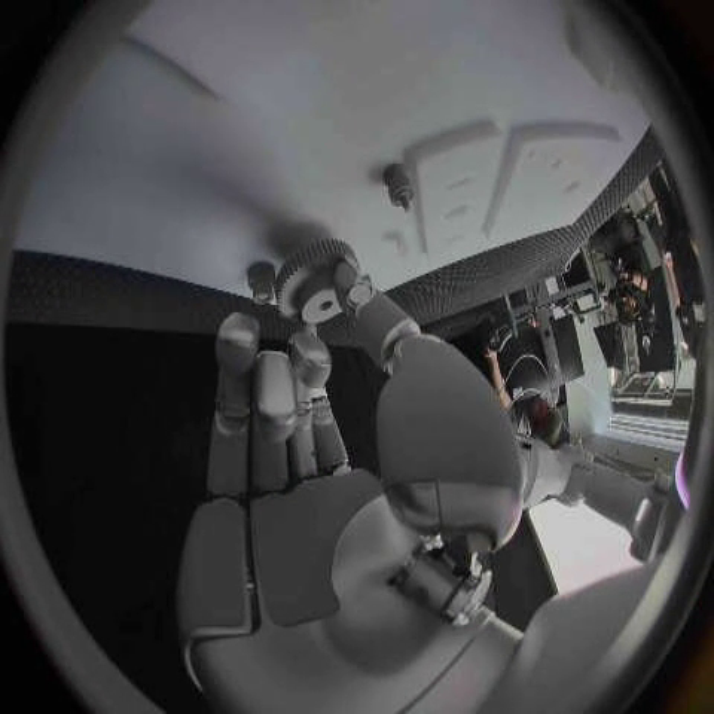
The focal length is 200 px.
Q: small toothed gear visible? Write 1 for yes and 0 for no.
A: 1
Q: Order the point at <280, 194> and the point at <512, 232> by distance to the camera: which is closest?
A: The point at <280, 194>
